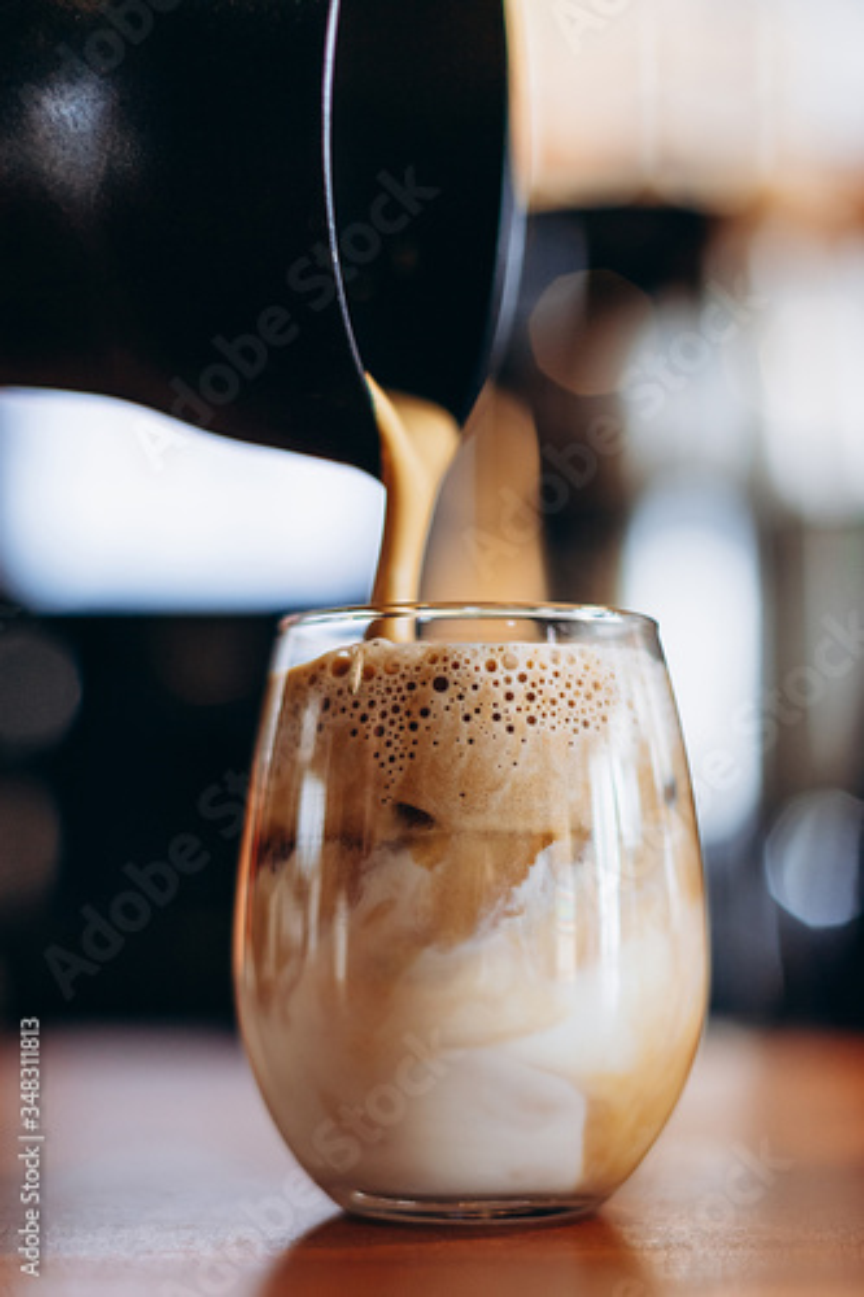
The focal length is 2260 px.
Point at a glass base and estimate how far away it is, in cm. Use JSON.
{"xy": [468, 1210], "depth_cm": 42.0}
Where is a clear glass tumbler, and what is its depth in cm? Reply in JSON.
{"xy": [470, 906], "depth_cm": 42.0}
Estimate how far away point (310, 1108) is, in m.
0.43
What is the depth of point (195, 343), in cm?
46.6
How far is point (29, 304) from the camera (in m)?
0.48
